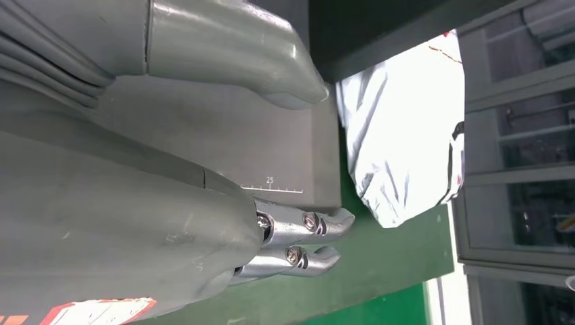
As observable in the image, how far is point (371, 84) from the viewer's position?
348mm

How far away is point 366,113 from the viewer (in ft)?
1.169
